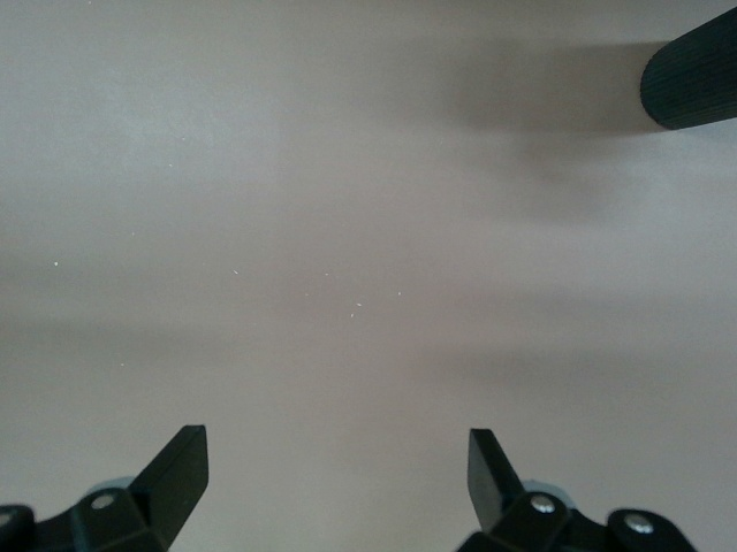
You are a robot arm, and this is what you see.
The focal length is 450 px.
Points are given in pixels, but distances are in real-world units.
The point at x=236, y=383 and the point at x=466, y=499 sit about 34.5 cm from each other.
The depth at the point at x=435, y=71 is 49.3 cm.
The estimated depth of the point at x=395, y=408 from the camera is 57.3 cm.
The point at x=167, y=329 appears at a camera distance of 55.5 cm.
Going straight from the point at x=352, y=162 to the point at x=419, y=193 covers 8.5 cm.
